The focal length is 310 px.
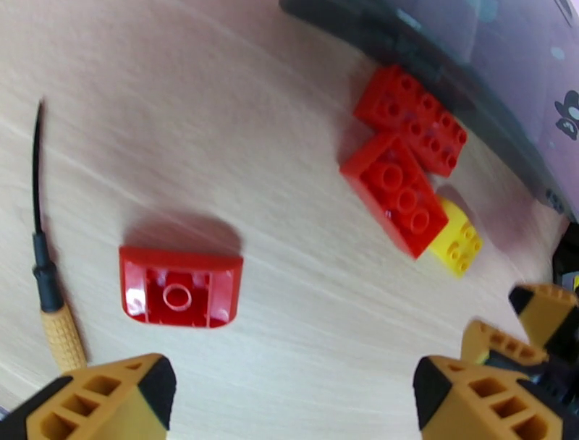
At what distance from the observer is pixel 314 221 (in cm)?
16.1

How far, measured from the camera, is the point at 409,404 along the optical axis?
0.842 ft

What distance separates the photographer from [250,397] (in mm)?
189

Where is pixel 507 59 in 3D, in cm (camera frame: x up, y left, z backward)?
(8.2, -10.6, -9.9)

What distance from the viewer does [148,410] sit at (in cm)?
6.6

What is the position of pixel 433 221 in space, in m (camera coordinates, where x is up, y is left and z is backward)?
(0.003, -0.080, -0.159)

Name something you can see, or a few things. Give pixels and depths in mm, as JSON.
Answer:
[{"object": "upturned red curved brick", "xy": [181, 287], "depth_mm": 128}, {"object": "wooden-handled screwdriver", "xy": [54, 318], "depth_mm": 116}]

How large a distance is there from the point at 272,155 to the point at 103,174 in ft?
0.274

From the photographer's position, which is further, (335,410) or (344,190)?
(335,410)

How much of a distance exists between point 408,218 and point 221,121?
10.5cm

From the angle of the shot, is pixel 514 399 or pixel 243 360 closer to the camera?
pixel 514 399

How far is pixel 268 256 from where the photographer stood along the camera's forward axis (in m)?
0.159

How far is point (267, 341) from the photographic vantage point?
0.579 feet

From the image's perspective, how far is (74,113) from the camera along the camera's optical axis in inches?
4.24

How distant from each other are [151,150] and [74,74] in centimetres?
6.1

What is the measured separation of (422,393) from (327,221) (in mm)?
102

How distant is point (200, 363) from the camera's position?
0.554 ft
